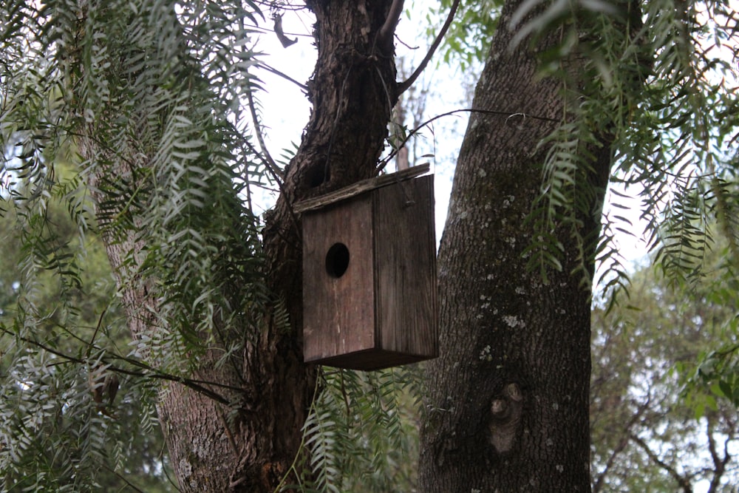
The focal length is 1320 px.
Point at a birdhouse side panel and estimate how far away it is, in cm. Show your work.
Location: (407, 268)
Edges: (404, 181), (409, 354)
Apparent size = √((409 - 404)² + (354 - 181)²) = 173 px
Actual size ≈ 21.7 cm
Depth = focal length · actual size / apparent size = 1320 · 21.7 / 173 = 165.6 cm
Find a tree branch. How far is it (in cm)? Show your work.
Location: (449, 114)
Edges: (380, 161), (557, 120)
Apparent size = √((557 - 380)² + (161 - 120)²) = 182 px
Actual size ≈ 25.3 cm
Depth = focal length · actual size / apparent size = 1320 · 25.3 / 182 = 183.5 cm
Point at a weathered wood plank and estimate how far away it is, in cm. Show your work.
Location: (359, 188)
Edges: (293, 208), (428, 165)
Apparent size = √((428 - 293)² + (208 - 165)²) = 142 px
Actual size ≈ 17.6 cm
Depth = focal length · actual size / apparent size = 1320 · 17.6 / 142 = 163.6 cm
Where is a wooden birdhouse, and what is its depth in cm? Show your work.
Location: (370, 273)
Edges: (360, 368), (382, 176)
Apparent size = √((382 - 360)² + (368 - 176)²) = 193 px
Actual size ≈ 24.0 cm
Depth = focal length · actual size / apparent size = 1320 · 24.0 / 193 = 164.1 cm
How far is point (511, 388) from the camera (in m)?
2.080
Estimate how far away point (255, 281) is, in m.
1.536
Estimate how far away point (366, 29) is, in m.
1.742
